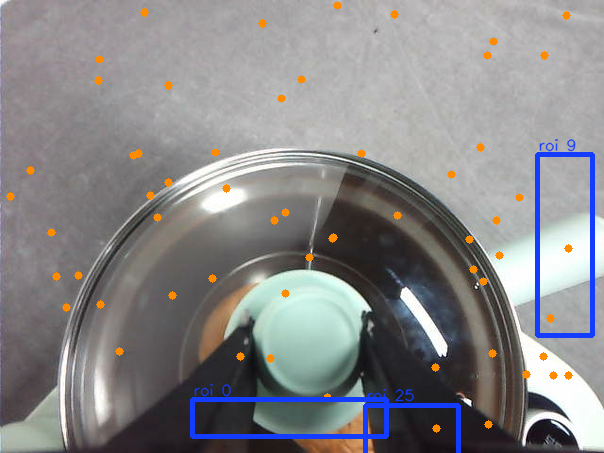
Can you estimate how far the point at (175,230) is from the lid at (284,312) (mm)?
76 millimeters

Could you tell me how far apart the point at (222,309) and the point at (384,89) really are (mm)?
275 millimeters

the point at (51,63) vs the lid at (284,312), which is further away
the point at (51,63)

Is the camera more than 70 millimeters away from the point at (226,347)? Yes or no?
yes

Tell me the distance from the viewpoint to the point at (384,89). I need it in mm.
379 millimeters

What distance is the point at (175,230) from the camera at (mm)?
172 millimeters

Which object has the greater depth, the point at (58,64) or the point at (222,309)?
the point at (58,64)

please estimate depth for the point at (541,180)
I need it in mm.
351 millimeters

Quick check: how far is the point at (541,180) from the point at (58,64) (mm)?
420 millimeters

